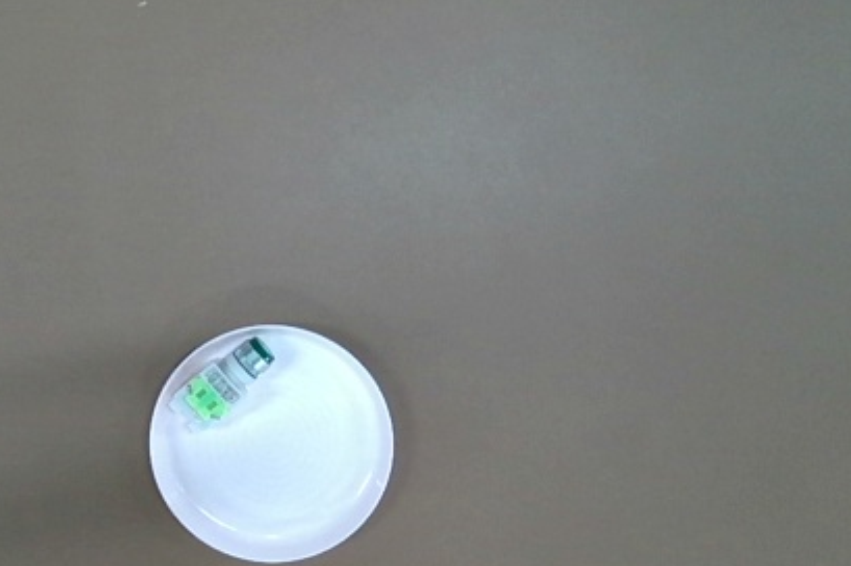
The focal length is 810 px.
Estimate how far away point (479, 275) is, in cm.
60.7
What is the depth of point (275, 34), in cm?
58.3
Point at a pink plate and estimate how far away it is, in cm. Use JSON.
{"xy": [304, 475], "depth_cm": 62.7}
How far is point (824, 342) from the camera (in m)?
0.611
